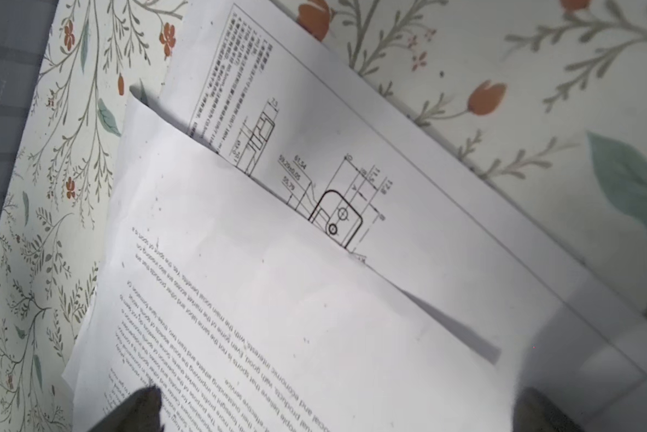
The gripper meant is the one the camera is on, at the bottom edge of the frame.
For the fingers to line up with the drawing sheet at (263, 94), the hand should shift 27mm left.
Measured along the approach axis, the fingertips are short of the drawing sheet at (263, 94) by 84mm.
